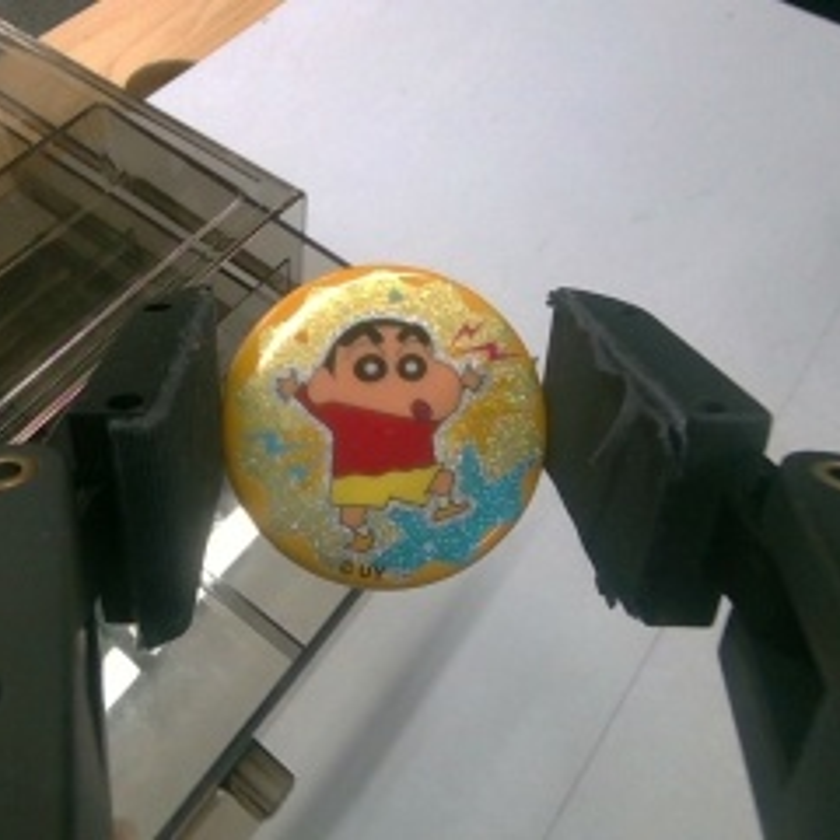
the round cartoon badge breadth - 3.9 cm.
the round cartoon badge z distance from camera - 9.2 cm.
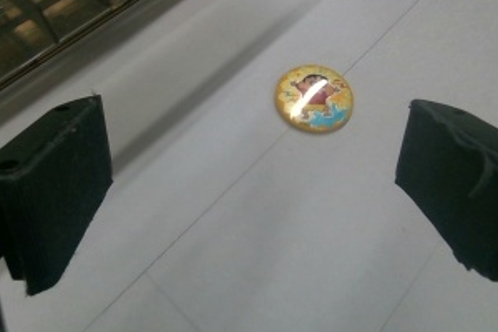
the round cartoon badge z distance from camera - 20.3 cm.
